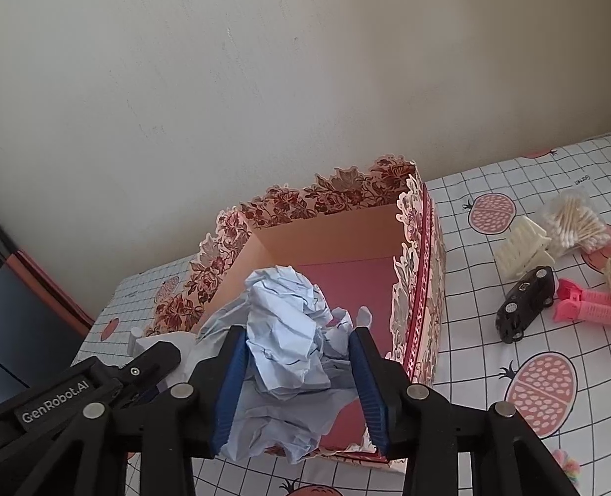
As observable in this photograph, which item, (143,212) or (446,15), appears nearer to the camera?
(446,15)

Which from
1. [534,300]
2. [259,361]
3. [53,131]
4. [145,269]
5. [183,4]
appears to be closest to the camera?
[259,361]

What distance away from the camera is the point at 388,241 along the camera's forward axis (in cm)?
31.7

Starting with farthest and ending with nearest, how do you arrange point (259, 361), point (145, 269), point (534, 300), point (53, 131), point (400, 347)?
point (145, 269), point (53, 131), point (534, 300), point (400, 347), point (259, 361)

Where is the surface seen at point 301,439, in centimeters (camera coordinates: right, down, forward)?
(-0.1, 8.0, 10.7)

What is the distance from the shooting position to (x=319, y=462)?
199mm

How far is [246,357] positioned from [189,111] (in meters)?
0.407

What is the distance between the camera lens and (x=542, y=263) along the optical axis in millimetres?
198

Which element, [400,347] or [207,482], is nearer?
[400,347]

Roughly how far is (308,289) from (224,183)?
1.279ft

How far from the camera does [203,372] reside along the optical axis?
82mm

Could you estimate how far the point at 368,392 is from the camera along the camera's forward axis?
80 mm

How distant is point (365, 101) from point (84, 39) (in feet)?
1.603

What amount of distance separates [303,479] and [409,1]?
1.792ft

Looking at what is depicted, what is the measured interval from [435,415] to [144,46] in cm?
50.9

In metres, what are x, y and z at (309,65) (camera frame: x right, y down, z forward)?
(0.008, -0.239, 0.343)

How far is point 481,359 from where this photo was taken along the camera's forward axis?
0.198 meters

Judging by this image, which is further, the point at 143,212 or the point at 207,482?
the point at 143,212

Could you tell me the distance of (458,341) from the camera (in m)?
0.221

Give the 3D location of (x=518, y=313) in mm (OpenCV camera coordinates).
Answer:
(164, 50, 185)

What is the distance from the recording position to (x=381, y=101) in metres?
0.384

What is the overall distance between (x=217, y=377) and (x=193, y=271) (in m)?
0.233

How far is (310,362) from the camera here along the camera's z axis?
10.7 cm
